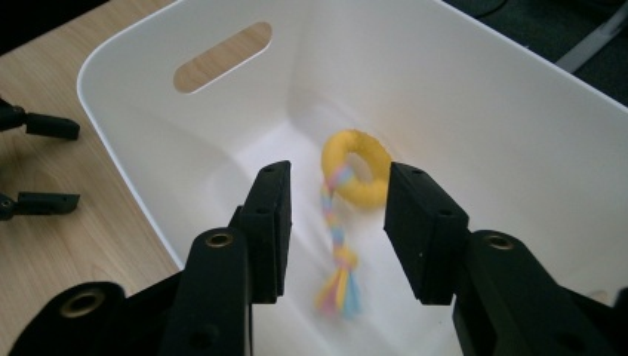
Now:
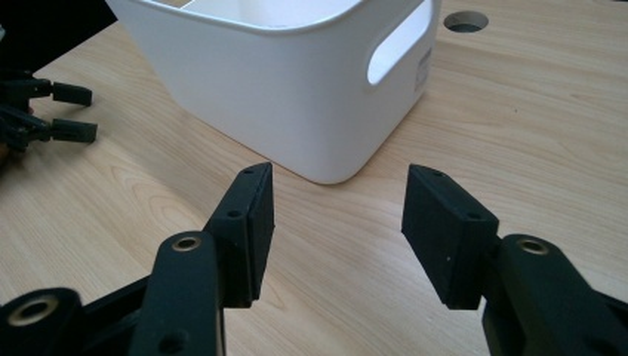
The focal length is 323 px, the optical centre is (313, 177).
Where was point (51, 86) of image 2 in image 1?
[24, 115]
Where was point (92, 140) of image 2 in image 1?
[72, 209]
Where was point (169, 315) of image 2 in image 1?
on the gripper
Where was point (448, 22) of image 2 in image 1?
hidden
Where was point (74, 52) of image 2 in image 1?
[65, 32]
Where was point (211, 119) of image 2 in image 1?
hidden
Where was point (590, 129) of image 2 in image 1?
out of view
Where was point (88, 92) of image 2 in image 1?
[74, 127]
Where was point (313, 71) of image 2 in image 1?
out of view
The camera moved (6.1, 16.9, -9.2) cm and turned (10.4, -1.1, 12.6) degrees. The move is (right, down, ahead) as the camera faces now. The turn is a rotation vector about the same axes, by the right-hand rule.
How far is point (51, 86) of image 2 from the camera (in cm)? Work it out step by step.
In image 1: (24, 115)
Lens distortion: small
With the camera's turn undone = (24, 115) rotated by (-10.4, 1.1, -12.6) degrees = (35, 237)
Parallax in y = 237 - 86 = 151 px
Pixels from centre = 237 - 177 = 60 px
Depth = (focal length * move down - pixels from centre * move ahead) / parallax = (323 * 16.9 - 60 * (-9.2)) / 151 = (5458.7 - (-552)) / 151 = 6010.7 / 151 = 39.8 cm
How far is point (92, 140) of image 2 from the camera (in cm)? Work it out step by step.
In image 1: (72, 209)
Lens distortion: small
With the camera's turn undone = (72, 209) rotated by (-10.4, 1.1, -12.6) degrees = (89, 323)
Parallax in y = 323 - 140 = 183 px
Pixels from centre = 323 - 177 = 146 px
Depth = (focal length * move down - pixels from centre * move ahead) / parallax = (323 * 16.9 - 146 * (-9.2)) / 183 = (5458.7 - (-1343.2)) / 183 = 6801.9 / 183 = 37.2 cm
